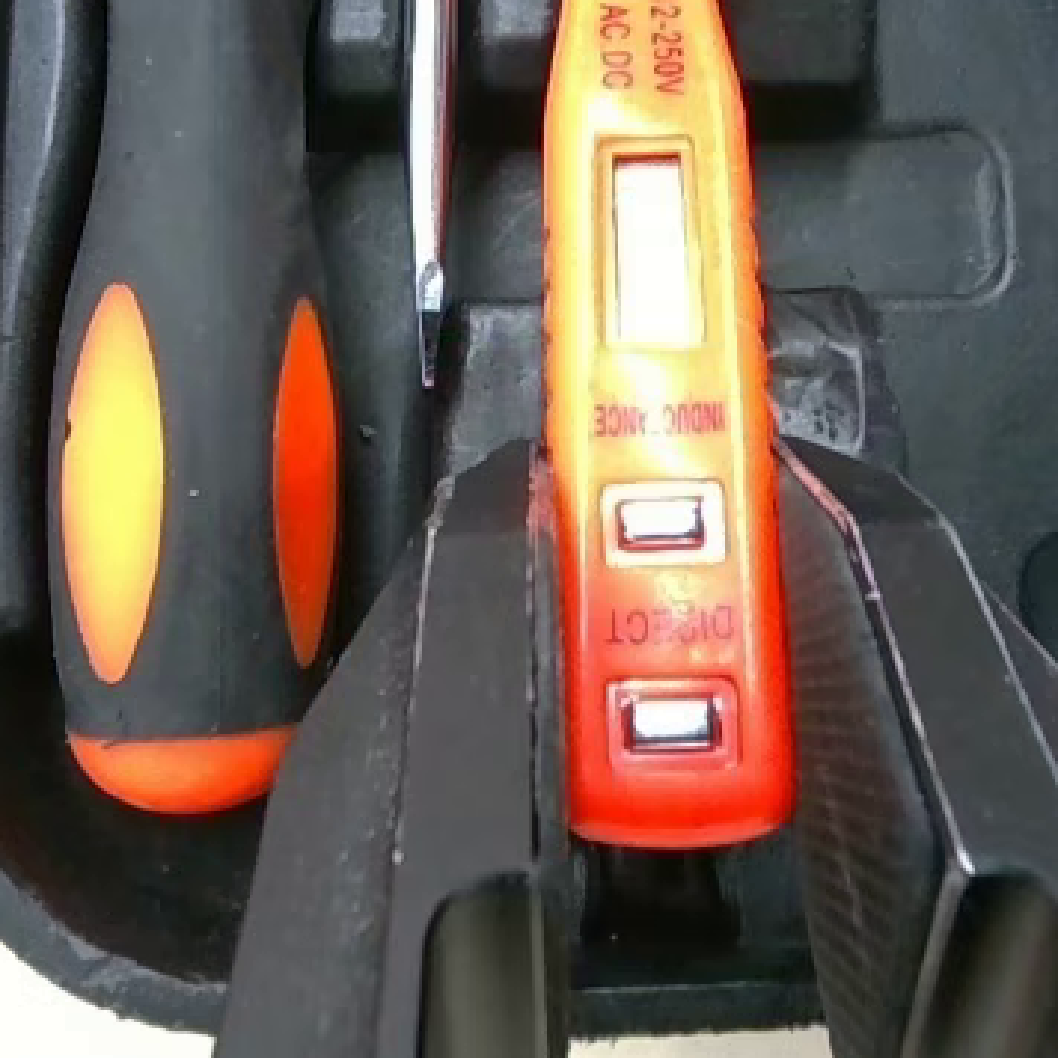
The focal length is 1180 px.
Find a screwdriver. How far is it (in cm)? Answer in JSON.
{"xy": [185, 479], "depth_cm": 9.8}
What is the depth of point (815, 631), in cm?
8.0
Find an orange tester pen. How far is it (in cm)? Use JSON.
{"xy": [664, 361], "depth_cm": 9.4}
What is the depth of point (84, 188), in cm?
11.0
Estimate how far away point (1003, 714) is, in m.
0.063
